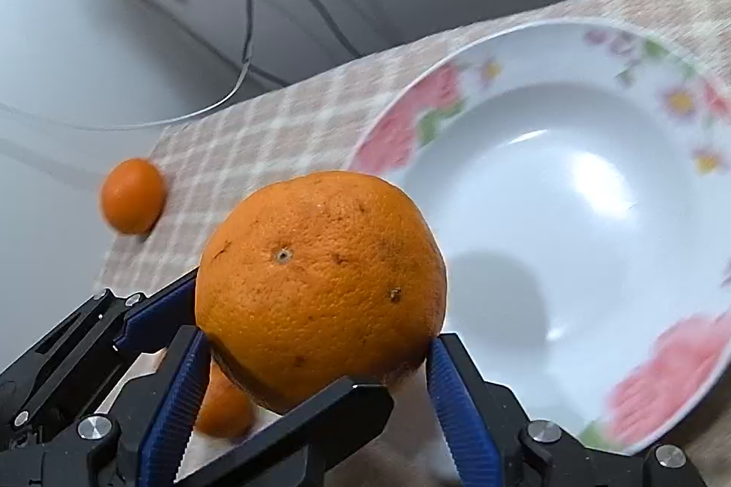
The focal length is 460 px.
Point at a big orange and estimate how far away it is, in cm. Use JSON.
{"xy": [322, 278], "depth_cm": 10.7}
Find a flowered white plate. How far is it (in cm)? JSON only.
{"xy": [580, 169], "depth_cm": 15.6}
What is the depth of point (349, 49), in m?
0.53
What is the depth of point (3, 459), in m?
0.07
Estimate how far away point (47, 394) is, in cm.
12.3
